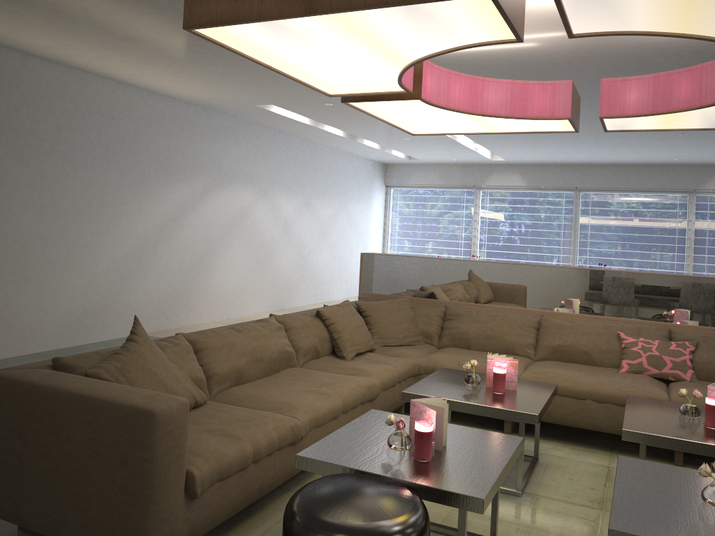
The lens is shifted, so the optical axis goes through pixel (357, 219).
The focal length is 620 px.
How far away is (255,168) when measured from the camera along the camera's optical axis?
808 centimetres

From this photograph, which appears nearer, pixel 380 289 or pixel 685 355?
pixel 685 355

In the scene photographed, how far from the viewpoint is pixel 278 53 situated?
2540 millimetres

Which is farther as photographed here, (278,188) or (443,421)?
(278,188)

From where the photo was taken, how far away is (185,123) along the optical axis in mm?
6839

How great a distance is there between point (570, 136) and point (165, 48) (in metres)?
5.11

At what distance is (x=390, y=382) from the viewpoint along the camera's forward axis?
11.7ft

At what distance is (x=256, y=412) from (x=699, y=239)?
30.7 feet

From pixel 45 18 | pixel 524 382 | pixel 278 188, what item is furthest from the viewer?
pixel 278 188

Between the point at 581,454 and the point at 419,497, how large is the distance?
6.67 feet

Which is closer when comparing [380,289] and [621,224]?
[380,289]

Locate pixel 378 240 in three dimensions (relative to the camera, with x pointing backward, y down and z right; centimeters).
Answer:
(-1185, 40, 40)

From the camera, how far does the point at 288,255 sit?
8.92 metres

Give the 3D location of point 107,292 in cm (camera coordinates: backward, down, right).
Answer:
(-594, 70, -241)

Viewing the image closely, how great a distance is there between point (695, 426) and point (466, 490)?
1.41 metres

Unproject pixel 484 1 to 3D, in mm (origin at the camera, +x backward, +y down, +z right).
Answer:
(-1856, -657, 383)

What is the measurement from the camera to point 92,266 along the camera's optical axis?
5776mm

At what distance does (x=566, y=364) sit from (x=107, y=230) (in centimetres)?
430

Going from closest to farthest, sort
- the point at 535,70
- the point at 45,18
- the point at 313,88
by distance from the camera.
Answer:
the point at 313,88, the point at 45,18, the point at 535,70

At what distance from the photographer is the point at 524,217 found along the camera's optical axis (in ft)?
36.3

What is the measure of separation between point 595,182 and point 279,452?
9.14 meters

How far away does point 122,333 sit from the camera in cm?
614

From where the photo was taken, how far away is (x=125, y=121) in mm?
6061
